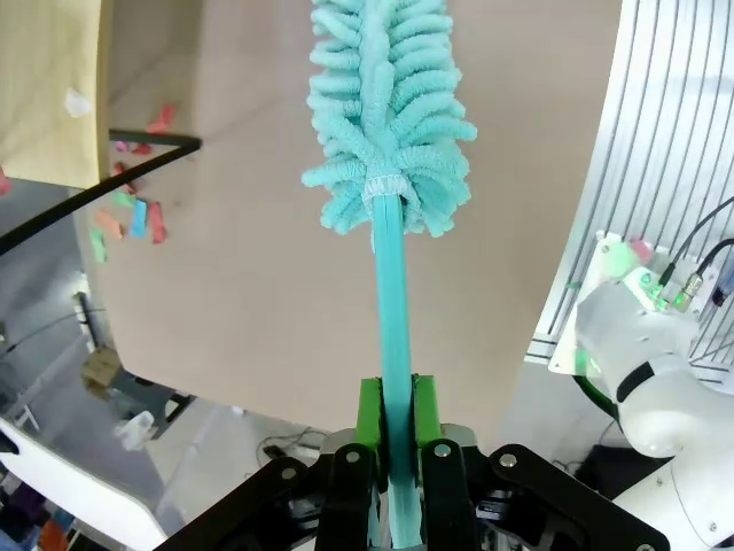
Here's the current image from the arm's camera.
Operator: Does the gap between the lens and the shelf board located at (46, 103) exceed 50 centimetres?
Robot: Nope.
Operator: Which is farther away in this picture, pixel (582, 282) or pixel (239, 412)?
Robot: Pixel (239, 412).
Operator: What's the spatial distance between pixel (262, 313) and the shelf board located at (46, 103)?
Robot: 34.4 centimetres.
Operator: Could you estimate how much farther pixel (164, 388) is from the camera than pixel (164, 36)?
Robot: 125.0 centimetres.
